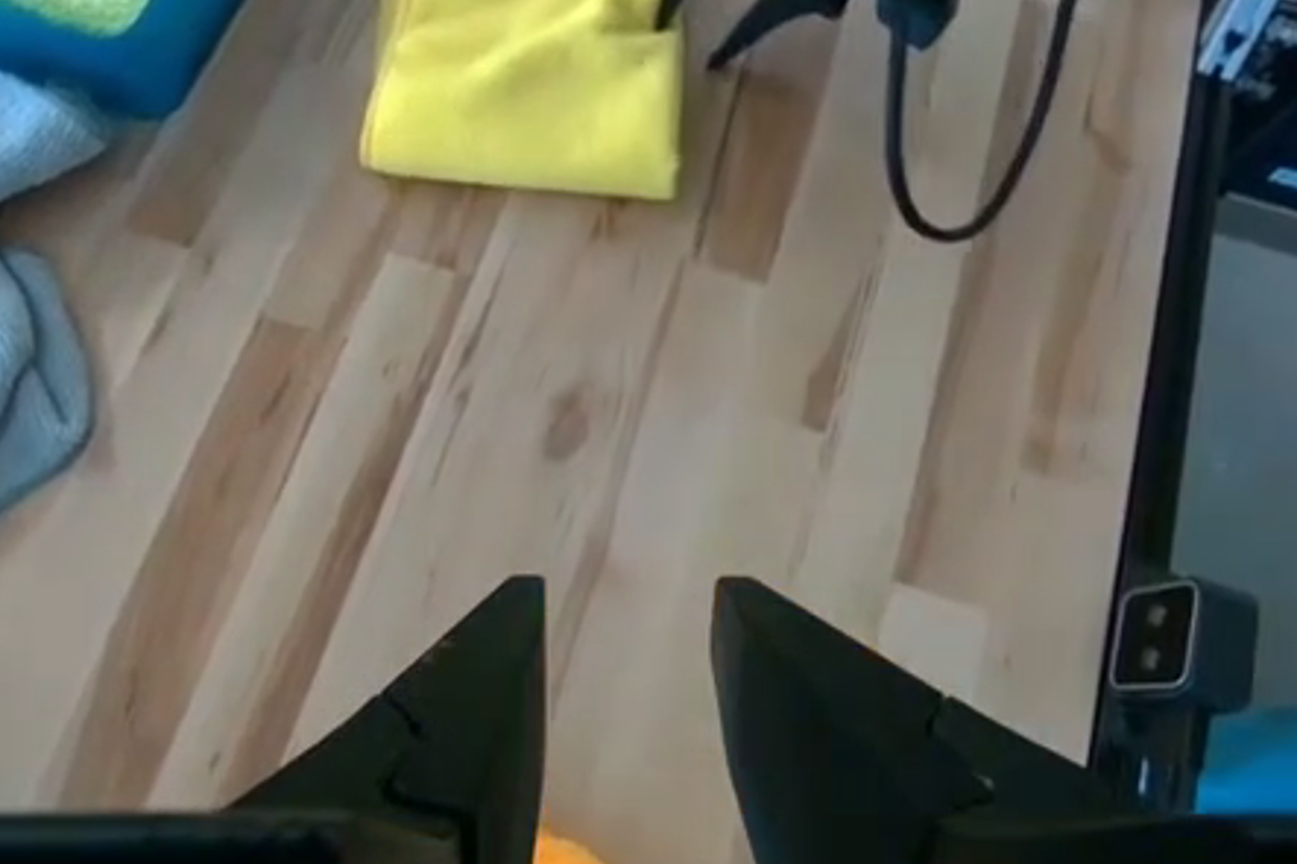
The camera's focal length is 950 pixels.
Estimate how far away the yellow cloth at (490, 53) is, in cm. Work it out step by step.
Real size ~ 14.4 cm
Endpoints: (383, 49), (681, 62)
Size in the image = sqrt((681 - 383)**2 + (62 - 49)**2) = 298 px
Distance = focal length * real size / size in the image = 950 * 14.4 / 298 = 45.9 cm
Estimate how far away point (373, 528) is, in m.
0.409
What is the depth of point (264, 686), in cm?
38.7
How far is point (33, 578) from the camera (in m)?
0.398
